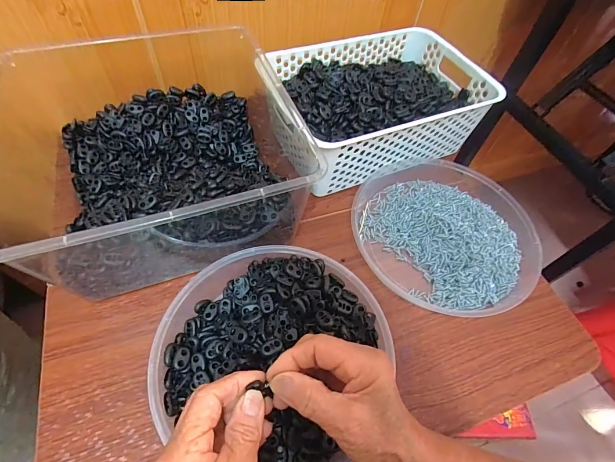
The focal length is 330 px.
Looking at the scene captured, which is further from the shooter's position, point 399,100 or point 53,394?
point 399,100

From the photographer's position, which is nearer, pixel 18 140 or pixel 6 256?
pixel 6 256

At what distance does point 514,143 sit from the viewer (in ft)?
3.279

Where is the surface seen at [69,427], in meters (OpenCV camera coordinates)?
(-0.222, 0.183, 0.308)

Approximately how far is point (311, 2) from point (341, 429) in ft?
1.864

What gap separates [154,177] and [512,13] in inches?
29.45

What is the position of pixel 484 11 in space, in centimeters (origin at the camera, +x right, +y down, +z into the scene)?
(34.4, -42.4, 64.0)

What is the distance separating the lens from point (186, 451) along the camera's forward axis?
0.183m

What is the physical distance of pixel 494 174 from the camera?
3.693 feet

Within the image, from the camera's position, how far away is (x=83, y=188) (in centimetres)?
43.2

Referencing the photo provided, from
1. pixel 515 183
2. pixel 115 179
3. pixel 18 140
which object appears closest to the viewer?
pixel 115 179

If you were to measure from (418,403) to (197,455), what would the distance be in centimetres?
23.8

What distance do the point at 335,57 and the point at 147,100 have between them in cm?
28.4

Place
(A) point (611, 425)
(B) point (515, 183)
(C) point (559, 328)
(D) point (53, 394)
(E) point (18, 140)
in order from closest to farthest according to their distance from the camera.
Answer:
(D) point (53, 394), (C) point (559, 328), (E) point (18, 140), (A) point (611, 425), (B) point (515, 183)

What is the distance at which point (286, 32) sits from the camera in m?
0.532

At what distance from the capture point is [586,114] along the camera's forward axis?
1.182 meters

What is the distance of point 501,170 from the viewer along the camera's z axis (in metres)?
1.091

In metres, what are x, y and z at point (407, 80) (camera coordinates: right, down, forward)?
(0.148, -0.222, 0.489)

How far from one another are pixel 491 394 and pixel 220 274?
1.065 ft

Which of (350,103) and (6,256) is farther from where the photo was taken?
(350,103)

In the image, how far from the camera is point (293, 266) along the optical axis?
1.168 feet

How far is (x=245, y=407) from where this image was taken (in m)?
0.224

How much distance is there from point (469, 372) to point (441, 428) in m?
0.070
